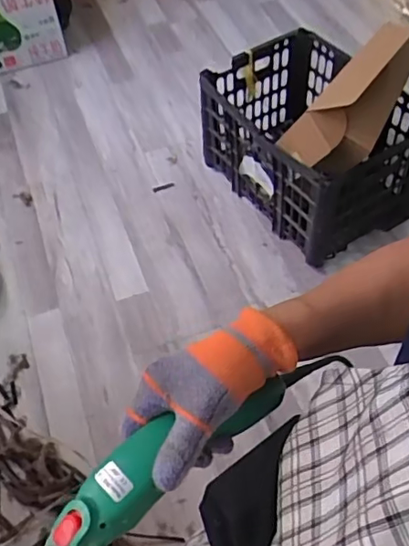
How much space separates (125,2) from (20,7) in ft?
1.915

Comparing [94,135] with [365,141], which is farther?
[94,135]

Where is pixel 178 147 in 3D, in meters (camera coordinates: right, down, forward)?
(-0.077, -0.370, 1.698)

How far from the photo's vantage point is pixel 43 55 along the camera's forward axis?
202.9cm

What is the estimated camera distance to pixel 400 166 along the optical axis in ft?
4.222

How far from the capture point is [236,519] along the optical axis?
54.5 cm

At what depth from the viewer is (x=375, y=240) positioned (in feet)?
4.636

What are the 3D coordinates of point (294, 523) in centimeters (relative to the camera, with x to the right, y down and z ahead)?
(5.5, 15.3, 33.9)

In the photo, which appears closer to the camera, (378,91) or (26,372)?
(378,91)

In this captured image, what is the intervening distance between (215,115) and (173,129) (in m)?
0.344

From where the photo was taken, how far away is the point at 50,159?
1.659m

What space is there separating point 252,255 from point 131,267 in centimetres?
29.9

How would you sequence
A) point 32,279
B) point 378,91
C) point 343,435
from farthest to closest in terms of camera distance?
point 32,279 → point 378,91 → point 343,435

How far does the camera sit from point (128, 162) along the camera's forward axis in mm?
1627

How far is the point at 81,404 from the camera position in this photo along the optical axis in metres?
1.192

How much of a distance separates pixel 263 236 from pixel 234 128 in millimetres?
275

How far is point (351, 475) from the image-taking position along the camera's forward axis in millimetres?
316

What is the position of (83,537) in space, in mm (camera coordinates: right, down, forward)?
(-77, 168, 353)

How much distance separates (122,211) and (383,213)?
678mm

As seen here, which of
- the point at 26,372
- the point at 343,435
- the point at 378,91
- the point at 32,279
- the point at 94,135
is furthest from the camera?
the point at 94,135

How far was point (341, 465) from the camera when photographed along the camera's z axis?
1.107 feet

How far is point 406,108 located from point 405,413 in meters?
1.154
